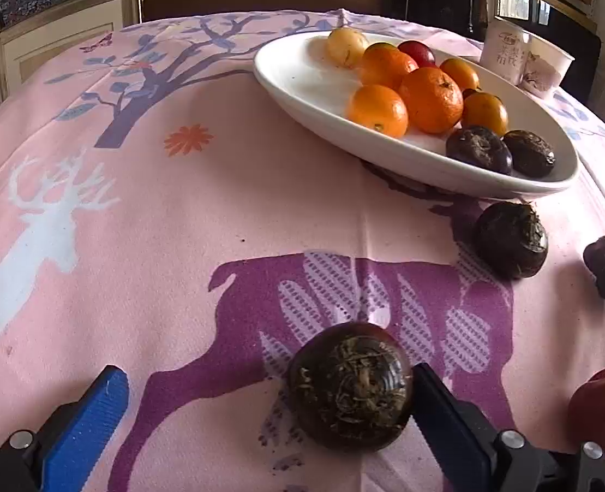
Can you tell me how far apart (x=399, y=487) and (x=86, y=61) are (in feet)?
1.737

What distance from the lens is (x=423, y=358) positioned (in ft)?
0.394

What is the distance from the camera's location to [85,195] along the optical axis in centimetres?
16.5

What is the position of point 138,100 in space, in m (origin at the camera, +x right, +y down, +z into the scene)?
(-0.134, -0.127, 0.241)

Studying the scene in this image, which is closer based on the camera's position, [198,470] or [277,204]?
[198,470]

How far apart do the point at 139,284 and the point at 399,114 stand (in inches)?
6.18

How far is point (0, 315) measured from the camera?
0.356 feet

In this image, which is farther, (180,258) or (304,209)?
(304,209)

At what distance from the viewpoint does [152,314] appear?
0.402 ft

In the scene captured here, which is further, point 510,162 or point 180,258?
point 510,162

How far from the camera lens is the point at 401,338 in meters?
0.125

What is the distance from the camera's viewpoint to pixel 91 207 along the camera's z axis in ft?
0.523

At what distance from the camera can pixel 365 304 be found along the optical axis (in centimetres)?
13.3

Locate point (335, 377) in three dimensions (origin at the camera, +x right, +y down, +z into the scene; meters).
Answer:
(0.010, 0.037, 0.091)

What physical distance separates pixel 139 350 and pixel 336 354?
0.245 feet

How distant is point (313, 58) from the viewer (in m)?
0.280

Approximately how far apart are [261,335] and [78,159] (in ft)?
0.586

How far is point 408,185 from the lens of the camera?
0.184m

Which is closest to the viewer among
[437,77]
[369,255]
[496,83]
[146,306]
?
[146,306]

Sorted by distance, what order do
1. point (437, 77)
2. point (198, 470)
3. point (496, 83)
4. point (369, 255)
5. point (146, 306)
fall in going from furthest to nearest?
point (496, 83) > point (437, 77) > point (369, 255) > point (146, 306) > point (198, 470)

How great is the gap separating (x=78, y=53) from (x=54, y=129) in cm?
30.1

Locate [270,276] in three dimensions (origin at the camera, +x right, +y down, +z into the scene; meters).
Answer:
(-0.013, 0.013, 0.139)

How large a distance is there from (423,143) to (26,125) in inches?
13.03
